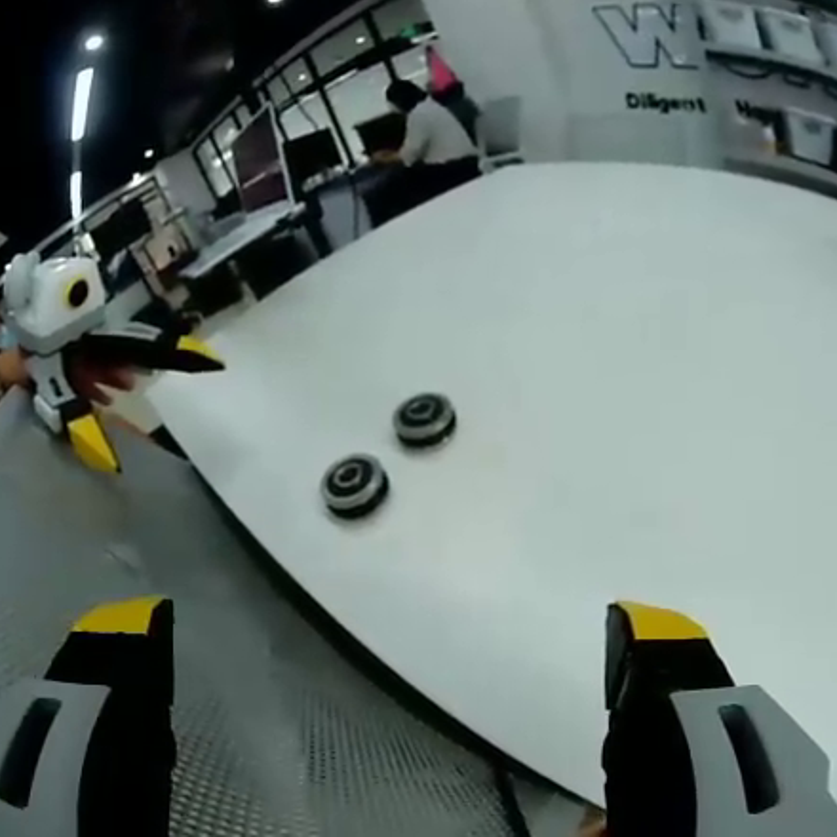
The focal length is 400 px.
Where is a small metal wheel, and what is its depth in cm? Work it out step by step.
Position in the image: (354, 484)
Opposite edges: (325, 502), (385, 472)
Size in the image = sqrt((385 - 325)^2 + (502 - 472)^2) = 67 px
Actual size ≈ 4.2 cm
Depth = focal length * actual size / size in the image = 400 * 4.2 / 67 = 25.1 cm
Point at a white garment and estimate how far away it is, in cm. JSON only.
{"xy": [434, 141], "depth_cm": 180.5}
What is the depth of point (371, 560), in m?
0.216
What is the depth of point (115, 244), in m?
2.845
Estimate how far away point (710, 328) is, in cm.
25.8
